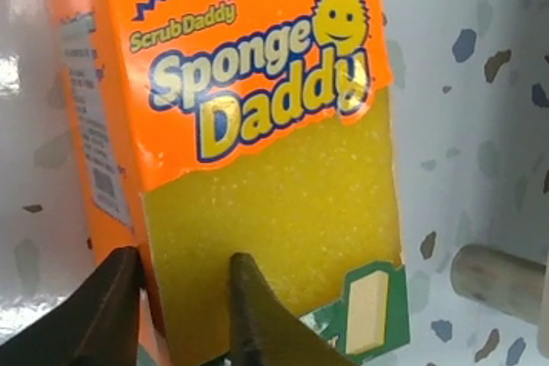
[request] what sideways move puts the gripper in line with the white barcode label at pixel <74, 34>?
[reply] 0.027 meters left
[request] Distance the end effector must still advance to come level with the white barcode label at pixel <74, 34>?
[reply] 0.043 meters
